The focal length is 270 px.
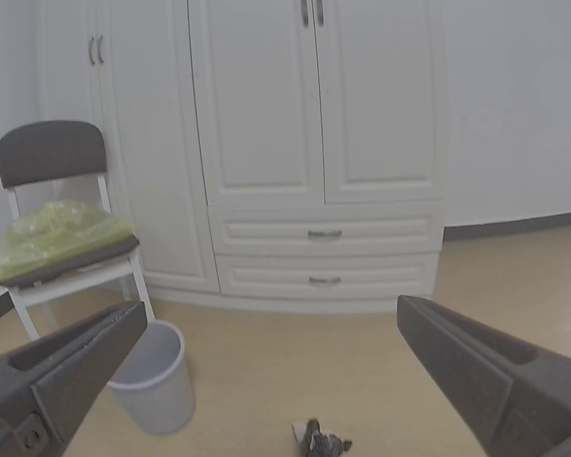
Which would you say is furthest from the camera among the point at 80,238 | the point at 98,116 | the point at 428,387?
the point at 98,116

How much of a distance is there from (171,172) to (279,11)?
25.16 inches

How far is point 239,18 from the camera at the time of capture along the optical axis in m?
0.66

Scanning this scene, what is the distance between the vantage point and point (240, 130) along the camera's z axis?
0.80m

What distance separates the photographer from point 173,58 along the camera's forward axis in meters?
0.72

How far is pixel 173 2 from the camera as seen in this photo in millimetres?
642

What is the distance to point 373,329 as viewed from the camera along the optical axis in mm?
962

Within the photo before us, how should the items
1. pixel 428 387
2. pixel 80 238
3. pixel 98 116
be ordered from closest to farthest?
pixel 80 238 → pixel 428 387 → pixel 98 116

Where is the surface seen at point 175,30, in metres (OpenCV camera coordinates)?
(-0.351, -0.620, 0.682)

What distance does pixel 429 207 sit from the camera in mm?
831

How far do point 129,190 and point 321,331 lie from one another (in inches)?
34.48

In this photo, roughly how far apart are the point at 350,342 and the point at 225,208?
620 mm

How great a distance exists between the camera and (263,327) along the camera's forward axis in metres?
1.01

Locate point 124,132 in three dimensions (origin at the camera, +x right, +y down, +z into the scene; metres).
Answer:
(-0.583, -0.326, 0.848)

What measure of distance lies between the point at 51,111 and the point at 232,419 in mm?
1312

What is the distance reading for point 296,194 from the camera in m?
0.87

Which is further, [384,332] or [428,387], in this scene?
[384,332]

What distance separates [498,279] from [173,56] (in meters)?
1.59

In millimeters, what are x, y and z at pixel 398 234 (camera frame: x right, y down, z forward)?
(368, 28, 877)

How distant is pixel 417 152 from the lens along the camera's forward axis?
30.34 inches

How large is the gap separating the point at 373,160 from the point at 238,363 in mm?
764

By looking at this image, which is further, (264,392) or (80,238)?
(264,392)

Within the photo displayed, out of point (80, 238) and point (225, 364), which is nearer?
point (80, 238)
